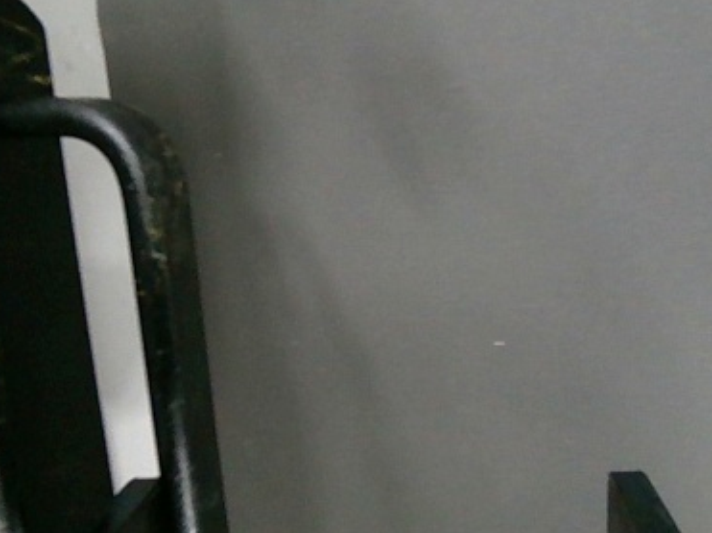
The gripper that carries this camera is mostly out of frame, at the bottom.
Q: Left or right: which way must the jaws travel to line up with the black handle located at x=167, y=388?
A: Left
